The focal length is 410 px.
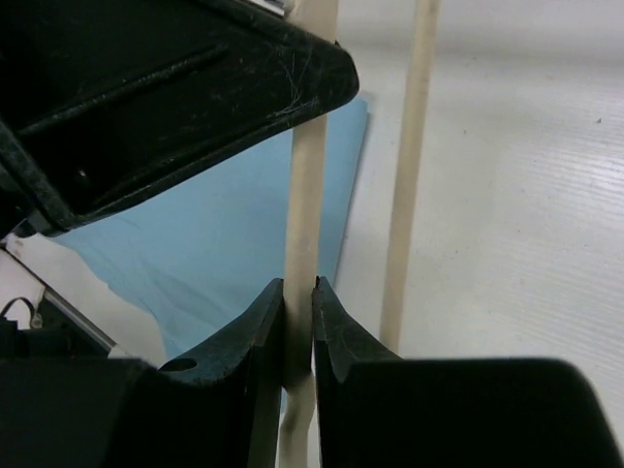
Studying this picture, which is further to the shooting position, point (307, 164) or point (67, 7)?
point (307, 164)

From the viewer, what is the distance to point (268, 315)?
10.5 cm

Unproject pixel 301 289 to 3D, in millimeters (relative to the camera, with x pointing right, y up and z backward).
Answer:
(-3, -17, -126)

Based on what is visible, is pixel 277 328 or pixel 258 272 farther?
pixel 258 272

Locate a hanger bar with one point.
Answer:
(305,189)

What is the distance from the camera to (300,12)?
11.5cm

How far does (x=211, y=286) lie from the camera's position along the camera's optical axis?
447 millimetres

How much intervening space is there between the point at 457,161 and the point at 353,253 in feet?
0.378

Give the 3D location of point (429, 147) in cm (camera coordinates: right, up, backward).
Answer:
(9.6, 7.1, -33.4)

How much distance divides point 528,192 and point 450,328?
0.377 ft

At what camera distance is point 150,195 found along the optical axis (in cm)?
10.8

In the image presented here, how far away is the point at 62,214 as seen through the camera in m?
0.098

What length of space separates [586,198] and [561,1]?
0.479ft

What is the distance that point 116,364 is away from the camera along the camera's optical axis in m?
0.034

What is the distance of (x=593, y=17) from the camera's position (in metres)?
0.279

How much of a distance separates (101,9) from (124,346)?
1.692 feet

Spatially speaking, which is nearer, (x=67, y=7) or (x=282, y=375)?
(x=67, y=7)

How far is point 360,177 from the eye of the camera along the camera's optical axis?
36.5 cm
